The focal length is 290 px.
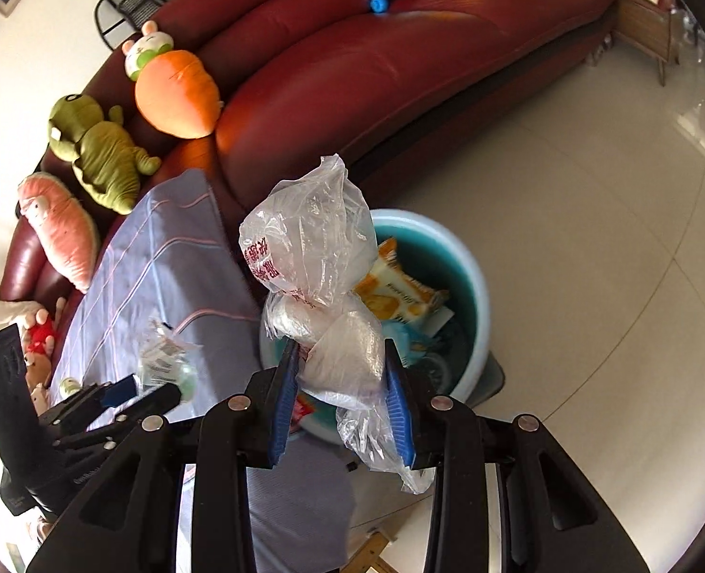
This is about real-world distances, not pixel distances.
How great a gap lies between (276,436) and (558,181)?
2.953 feet

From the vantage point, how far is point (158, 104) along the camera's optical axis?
583mm

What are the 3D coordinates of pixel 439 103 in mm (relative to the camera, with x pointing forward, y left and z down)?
(514, -189, -386)

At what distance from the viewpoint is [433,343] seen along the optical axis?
334mm

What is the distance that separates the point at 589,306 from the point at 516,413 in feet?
0.985

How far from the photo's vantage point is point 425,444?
6.6 centimetres

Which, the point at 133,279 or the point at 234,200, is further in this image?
the point at 234,200

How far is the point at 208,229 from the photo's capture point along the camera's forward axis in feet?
1.465

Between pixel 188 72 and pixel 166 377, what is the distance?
33.94 inches

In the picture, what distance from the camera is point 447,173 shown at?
2.616 feet

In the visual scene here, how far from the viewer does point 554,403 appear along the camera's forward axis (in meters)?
0.491

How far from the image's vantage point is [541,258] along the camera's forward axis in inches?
23.99

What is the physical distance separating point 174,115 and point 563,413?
1250 mm

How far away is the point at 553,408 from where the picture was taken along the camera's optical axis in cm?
48.7

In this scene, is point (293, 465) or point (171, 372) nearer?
point (171, 372)

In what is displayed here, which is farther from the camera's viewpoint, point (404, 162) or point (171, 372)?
point (404, 162)

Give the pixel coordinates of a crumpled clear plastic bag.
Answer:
[315,264]

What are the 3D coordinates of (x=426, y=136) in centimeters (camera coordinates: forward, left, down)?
(58.3, -17.1, -33.6)
